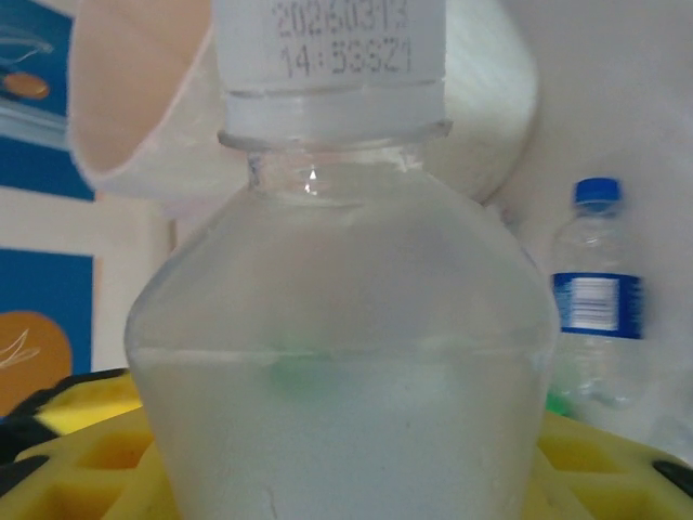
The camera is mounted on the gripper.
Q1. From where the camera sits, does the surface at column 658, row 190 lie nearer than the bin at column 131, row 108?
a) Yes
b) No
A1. a)

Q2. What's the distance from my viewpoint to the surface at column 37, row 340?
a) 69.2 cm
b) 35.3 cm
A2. a)

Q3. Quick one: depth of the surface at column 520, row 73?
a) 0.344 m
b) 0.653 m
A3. a)

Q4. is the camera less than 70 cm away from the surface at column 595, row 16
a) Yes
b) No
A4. a)

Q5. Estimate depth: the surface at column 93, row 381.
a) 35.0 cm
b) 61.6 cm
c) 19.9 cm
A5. c)

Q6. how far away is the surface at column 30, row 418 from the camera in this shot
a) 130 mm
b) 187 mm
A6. b)

